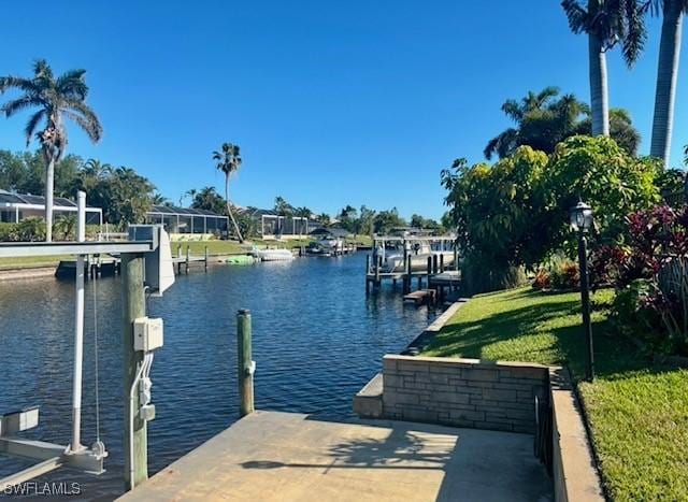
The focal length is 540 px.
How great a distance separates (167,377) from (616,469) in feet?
35.9

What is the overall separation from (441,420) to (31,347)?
13.7 meters

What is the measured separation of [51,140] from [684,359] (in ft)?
150

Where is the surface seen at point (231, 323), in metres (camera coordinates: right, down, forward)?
(-4.34, 2.78, 20.66)

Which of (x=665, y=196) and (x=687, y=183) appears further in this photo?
(x=665, y=196)

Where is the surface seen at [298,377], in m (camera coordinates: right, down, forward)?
(-1.10, 3.04, 12.84)

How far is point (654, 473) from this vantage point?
3770 mm

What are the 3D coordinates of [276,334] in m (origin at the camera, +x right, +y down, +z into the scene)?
(-2.31, 2.89, 18.42)

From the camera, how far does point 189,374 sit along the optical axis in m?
13.0

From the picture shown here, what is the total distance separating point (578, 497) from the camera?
3572 mm

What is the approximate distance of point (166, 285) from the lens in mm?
5430

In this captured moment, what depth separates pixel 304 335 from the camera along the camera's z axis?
18234 millimetres

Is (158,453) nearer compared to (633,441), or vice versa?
(633,441)

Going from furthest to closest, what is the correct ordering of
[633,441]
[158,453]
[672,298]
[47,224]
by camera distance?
[47,224]
[158,453]
[672,298]
[633,441]

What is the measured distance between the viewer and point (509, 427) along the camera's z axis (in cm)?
680

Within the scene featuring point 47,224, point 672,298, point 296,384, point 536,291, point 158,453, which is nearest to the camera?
point 672,298

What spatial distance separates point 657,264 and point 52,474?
9.07 metres

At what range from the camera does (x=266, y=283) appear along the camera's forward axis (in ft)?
121

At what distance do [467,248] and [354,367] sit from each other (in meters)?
4.73

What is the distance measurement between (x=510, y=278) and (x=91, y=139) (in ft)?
122

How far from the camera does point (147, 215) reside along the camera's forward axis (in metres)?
67.9

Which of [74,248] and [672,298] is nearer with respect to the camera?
[74,248]

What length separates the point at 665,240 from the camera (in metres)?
7.32
